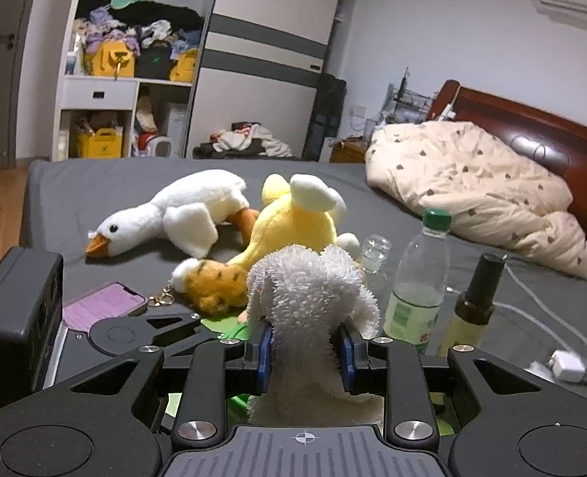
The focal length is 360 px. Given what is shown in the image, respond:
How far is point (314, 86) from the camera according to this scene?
105.79 inches

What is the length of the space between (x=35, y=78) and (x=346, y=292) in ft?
8.438

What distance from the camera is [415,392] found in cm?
6.8

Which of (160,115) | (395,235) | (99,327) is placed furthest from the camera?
(160,115)

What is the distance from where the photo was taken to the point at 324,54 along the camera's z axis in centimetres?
261.3

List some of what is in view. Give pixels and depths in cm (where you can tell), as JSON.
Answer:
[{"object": "grey bed sheet", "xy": [118, 189], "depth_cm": 76.5}, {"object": "phone", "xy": [105, 300], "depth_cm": 42.1}, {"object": "green-capped water bottle", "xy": [419, 278]}, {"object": "crumpled duvet", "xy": [479, 189]}, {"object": "white goose plush", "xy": [172, 214], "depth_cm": 56.4}, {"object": "dark-capped bottle", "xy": [479, 303], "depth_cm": 34.0}]

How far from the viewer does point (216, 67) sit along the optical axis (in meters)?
2.150

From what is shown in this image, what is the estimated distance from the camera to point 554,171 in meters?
1.562

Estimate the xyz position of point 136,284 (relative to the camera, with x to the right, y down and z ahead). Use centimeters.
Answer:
(-22.1, 6.5, 48.5)

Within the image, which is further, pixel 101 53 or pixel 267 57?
pixel 267 57

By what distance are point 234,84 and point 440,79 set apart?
1352mm

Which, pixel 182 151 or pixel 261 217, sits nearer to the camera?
pixel 261 217

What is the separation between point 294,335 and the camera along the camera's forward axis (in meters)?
0.110

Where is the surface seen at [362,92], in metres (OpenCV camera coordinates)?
(0.518, -1.106, 2.616)

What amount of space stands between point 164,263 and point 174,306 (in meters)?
0.108

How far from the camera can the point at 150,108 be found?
2.166 meters

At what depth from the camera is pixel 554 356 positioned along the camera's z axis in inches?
18.88

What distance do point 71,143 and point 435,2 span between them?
2.605 meters
